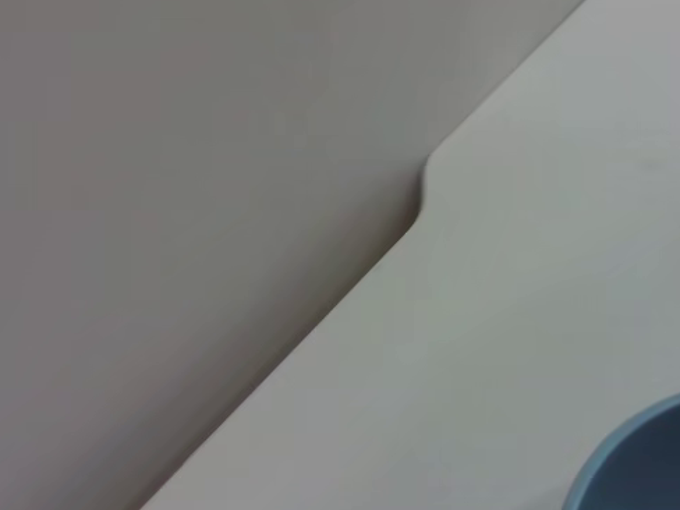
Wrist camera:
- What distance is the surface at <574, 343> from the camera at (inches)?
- 13.3 inches
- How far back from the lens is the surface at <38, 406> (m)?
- 0.294 metres
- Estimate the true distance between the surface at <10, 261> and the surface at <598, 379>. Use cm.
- 21.4 centimetres
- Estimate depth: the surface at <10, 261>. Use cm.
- 26.4 centimetres
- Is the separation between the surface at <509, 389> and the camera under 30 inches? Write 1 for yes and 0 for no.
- 1
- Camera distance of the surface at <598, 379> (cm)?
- 32.3 centimetres
